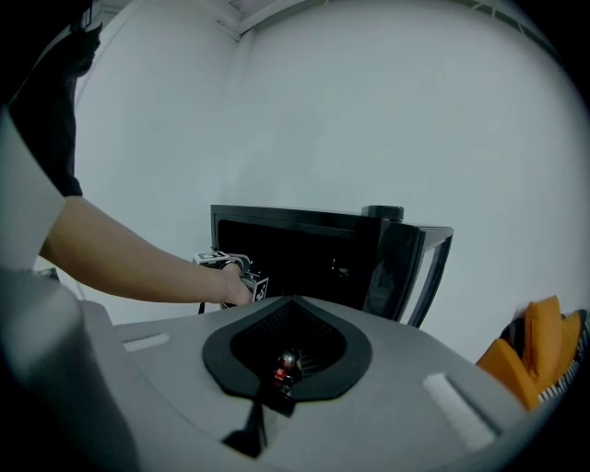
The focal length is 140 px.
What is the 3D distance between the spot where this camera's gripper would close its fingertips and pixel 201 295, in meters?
0.157

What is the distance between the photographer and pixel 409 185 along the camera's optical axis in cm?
40.1

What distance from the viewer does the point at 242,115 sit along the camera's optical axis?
689 millimetres

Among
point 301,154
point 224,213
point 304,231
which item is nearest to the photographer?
point 304,231

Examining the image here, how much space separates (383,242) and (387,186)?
1.419ft

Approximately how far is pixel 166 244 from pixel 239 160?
0.667m

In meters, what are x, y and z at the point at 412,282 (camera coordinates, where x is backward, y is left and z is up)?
(-0.107, -0.112, -0.048)

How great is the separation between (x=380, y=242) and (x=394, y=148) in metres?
0.494

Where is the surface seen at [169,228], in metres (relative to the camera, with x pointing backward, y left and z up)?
(-0.647, 0.740, 0.029)

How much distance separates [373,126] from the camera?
41.4 centimetres

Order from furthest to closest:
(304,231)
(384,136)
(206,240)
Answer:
1. (206,240)
2. (384,136)
3. (304,231)

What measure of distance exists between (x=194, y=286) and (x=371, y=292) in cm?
23.7

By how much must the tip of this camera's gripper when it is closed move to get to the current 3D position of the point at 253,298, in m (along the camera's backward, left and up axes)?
(-0.139, 0.075, -0.072)

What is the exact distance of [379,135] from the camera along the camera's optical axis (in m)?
0.413

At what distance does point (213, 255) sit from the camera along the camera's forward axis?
26.7cm

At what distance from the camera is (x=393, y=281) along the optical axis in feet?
0.405

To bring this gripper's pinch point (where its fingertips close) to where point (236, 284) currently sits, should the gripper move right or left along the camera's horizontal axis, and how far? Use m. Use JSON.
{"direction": "left", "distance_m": 0.099}

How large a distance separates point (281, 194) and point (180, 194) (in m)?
0.617

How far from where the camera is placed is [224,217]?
0.972 ft

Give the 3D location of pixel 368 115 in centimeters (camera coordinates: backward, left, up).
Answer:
(-41.2, -28.4, 46.1)

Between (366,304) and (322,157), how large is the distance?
56.3cm

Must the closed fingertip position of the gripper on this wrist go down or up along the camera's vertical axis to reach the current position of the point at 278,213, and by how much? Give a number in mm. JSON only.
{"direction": "up", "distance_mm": 86}

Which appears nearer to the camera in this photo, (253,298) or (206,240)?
(253,298)

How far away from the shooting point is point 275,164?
65.1cm

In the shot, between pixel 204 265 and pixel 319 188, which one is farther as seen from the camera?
pixel 319 188

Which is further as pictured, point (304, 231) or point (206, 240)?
point (206, 240)

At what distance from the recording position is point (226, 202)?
866mm
